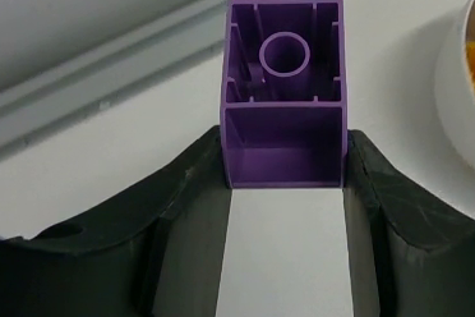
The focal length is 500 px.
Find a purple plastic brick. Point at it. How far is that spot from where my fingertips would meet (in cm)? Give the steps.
Where the fingertips would meet: at (286, 139), depth: about 14.9 cm
Purple plastic brick: at (284, 104), depth: about 12.4 cm
Ahead = object depth - fingertip depth = 12.4 - 14.9 = -2.5 cm
Right of the fingertips: about 0.0 cm
Down from the fingertips: about -1.2 cm
Distance = sqrt(ahead^2 + right^2 + down^2) = sqrt((-2.5)^2 + 0.0^2 + (-1.2)^2) = 2.8 cm
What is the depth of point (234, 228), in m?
0.33
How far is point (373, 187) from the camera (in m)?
0.10
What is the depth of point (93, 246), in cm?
6.1
